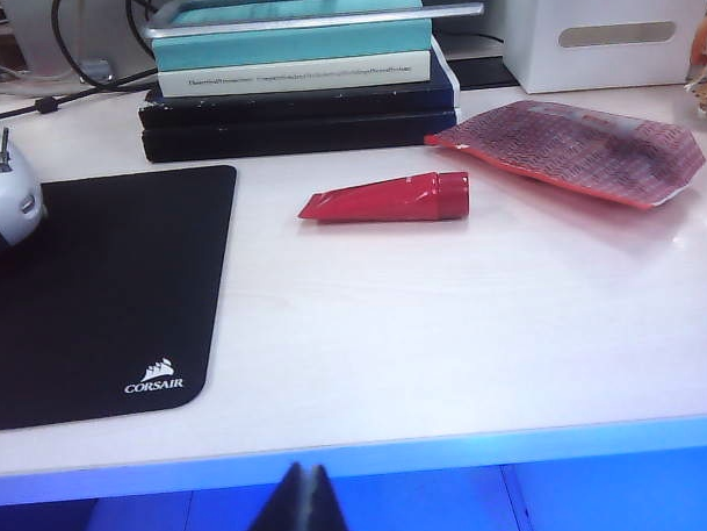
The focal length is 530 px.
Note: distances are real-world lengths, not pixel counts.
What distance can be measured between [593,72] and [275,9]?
1.127ft

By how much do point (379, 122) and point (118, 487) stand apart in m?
0.36

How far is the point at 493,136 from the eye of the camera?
44.5 centimetres

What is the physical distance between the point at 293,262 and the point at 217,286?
5.3 centimetres

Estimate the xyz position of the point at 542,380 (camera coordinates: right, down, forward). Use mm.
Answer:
(96, 58, 267)

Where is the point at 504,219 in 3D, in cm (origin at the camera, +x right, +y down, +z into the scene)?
(11.1, -3.4, 38.6)

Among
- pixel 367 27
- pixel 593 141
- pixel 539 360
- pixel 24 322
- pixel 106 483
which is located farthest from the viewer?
pixel 367 27

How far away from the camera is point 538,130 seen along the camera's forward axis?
1.409ft

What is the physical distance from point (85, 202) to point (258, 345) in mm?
242

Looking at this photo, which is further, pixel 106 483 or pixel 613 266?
pixel 613 266

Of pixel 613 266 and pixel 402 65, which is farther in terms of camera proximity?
pixel 402 65

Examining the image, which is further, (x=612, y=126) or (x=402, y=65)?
(x=402, y=65)

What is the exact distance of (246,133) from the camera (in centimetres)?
49.3

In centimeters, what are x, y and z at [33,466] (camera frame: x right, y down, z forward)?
(-15.0, 9.4, 25.0)

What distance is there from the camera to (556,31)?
541 millimetres

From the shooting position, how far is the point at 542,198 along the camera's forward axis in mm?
405

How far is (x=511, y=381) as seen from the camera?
268 millimetres

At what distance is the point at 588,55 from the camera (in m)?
0.56

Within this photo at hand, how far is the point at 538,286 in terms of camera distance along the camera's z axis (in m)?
0.32

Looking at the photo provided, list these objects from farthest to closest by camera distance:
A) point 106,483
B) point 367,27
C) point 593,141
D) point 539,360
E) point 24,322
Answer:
1. point 367,27
2. point 593,141
3. point 24,322
4. point 539,360
5. point 106,483

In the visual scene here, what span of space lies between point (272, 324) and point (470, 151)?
0.781 ft

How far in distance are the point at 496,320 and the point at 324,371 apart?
10.3 centimetres

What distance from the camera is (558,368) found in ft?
0.89
